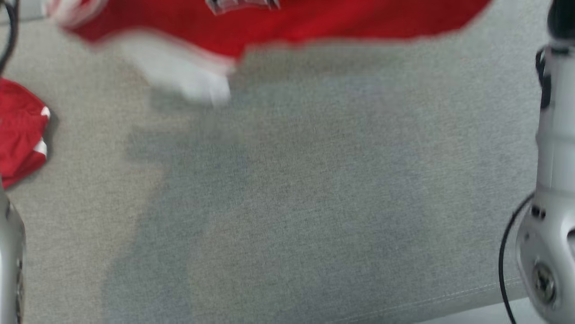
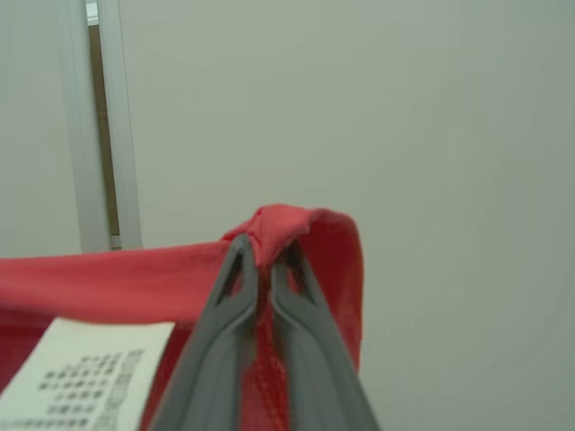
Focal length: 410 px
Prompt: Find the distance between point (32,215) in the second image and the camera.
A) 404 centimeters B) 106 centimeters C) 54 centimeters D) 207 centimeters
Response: C

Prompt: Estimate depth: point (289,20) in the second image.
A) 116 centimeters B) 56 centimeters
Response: B

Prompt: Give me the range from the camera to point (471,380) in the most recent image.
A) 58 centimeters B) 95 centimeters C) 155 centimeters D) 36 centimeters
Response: A

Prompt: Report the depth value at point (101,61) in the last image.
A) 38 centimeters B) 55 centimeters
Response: B

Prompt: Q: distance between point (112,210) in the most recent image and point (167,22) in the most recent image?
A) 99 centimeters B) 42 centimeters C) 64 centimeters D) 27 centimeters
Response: D

